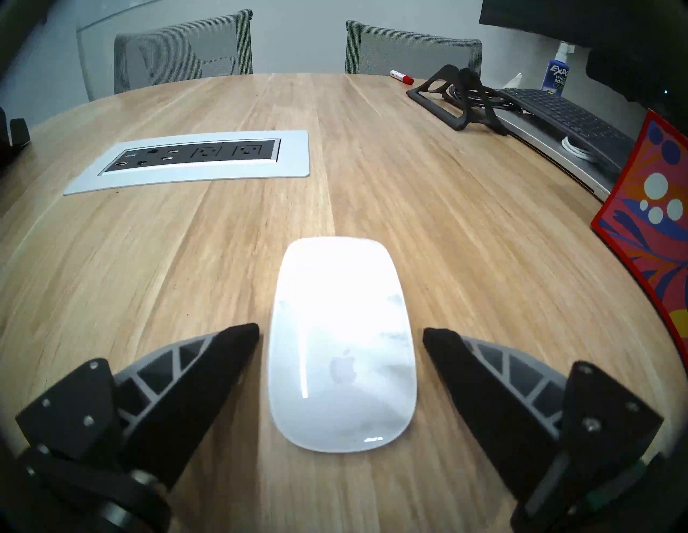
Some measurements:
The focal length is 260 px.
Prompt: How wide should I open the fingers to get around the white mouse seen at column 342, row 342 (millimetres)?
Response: 58 millimeters, roughly.

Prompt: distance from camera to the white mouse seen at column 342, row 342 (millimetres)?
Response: Around 101 millimeters.

